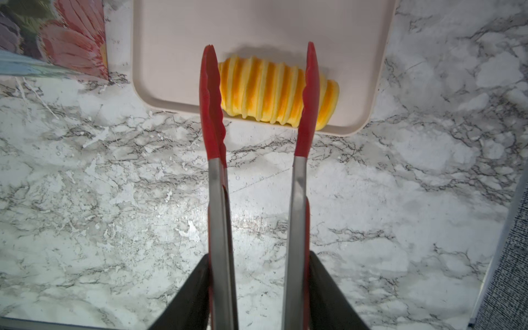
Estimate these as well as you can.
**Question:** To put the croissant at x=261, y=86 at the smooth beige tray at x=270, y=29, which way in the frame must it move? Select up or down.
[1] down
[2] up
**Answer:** 2

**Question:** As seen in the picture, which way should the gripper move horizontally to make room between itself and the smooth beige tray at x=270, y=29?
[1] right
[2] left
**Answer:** 2

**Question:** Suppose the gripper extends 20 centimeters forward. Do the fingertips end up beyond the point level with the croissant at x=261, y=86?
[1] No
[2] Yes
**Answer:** 2

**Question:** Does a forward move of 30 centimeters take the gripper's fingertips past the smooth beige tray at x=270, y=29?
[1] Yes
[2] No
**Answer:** 1

